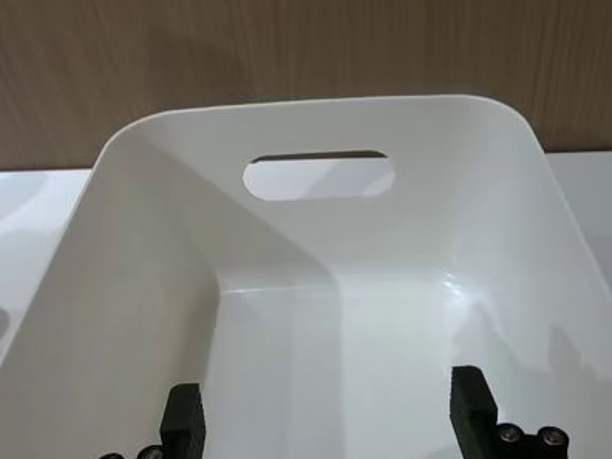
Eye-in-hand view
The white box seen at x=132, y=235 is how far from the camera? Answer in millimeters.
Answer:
Approximately 296 millimetres.
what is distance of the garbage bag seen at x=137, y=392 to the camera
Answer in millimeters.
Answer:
The camera can't see the garbage bag from here.
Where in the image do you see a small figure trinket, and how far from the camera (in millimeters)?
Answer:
The camera can't see the small figure trinket from here.
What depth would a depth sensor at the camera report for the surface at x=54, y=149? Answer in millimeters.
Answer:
466 millimetres, roughly.
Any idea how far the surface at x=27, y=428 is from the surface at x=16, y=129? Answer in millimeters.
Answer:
Somewhere around 315 millimetres.
